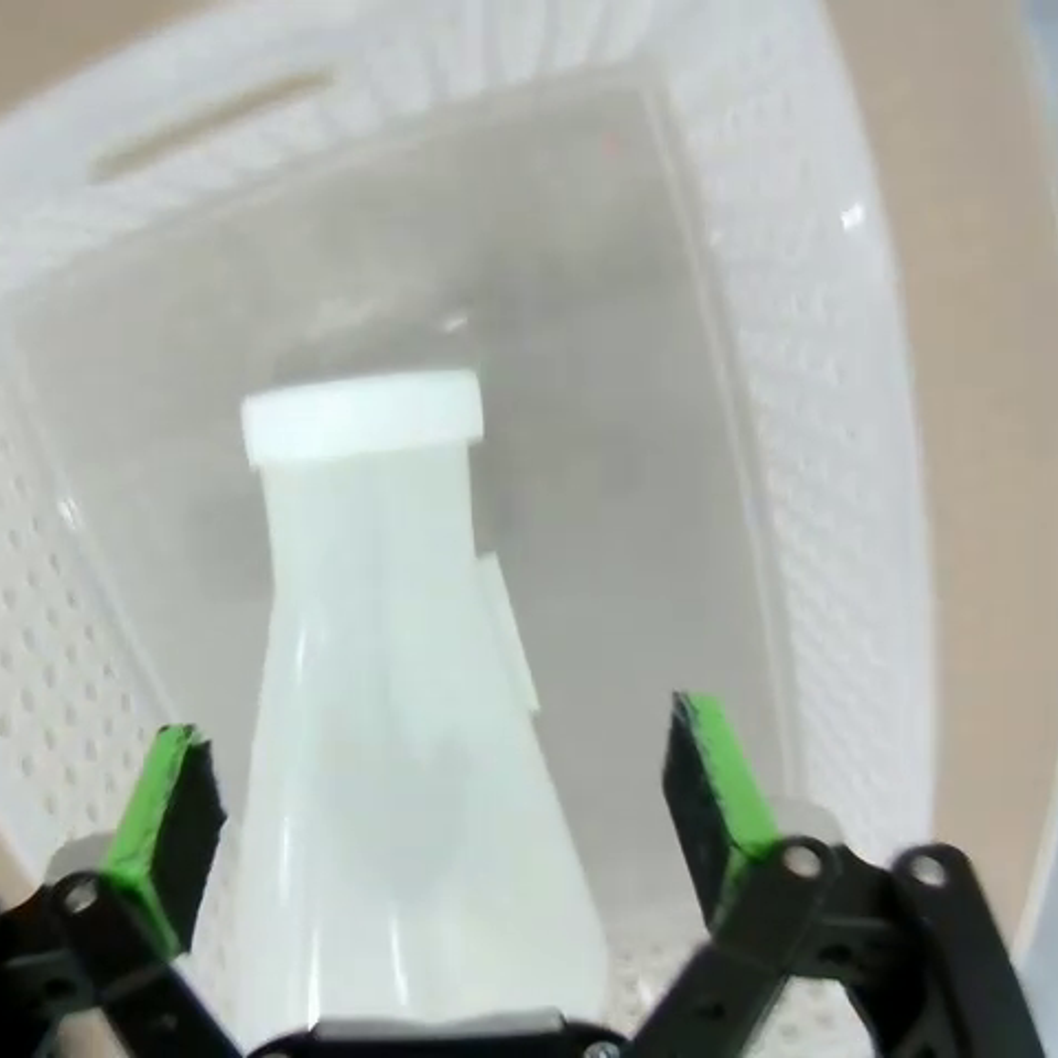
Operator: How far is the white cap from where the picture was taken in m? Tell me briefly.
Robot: The camera is 0.158 meters from the white cap.
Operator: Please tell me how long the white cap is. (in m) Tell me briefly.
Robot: About 0.049 meters.
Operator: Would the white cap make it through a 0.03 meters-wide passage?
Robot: Yes.
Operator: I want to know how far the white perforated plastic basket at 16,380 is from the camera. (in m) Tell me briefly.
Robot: About 0.202 meters from the camera.
